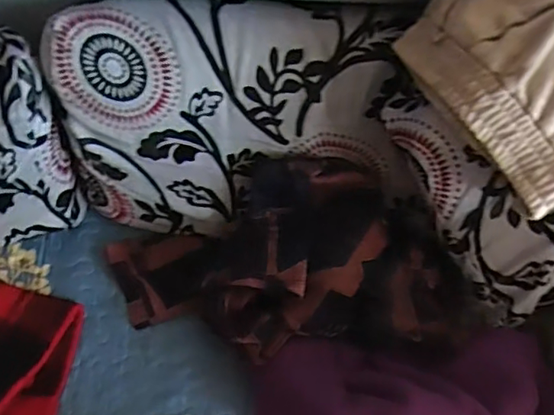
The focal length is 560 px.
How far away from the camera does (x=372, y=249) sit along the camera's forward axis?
0.689 metres

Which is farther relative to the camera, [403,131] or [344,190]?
[344,190]

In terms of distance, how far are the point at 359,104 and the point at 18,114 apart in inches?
15.47

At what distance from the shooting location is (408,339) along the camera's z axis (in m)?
0.693

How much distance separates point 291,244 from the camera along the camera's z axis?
70.3 centimetres

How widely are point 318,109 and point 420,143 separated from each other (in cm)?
14.1

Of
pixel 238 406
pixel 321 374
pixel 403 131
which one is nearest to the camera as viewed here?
pixel 403 131

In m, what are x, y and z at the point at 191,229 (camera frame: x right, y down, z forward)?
(-0.121, 0.031, 0.802)

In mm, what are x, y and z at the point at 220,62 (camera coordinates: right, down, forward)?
(-66, -168, 654)

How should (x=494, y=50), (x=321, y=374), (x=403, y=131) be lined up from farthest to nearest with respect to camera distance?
1. (x=321, y=374)
2. (x=403, y=131)
3. (x=494, y=50)

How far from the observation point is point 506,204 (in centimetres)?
61.1

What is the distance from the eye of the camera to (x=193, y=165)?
72.2 cm

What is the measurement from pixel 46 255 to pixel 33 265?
0.022 m

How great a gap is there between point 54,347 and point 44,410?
0.078 m

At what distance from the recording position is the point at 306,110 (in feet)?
2.232

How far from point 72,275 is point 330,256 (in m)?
0.372

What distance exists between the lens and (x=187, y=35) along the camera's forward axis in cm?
64.9

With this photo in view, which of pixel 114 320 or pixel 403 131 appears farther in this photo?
pixel 114 320

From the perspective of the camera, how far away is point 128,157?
2.309 ft

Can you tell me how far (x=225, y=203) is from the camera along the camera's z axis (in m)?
0.757

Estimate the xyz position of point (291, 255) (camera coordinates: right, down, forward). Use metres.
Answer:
(0.018, 0.059, 0.700)

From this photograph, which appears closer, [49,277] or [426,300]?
[426,300]

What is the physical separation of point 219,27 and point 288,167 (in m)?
0.182
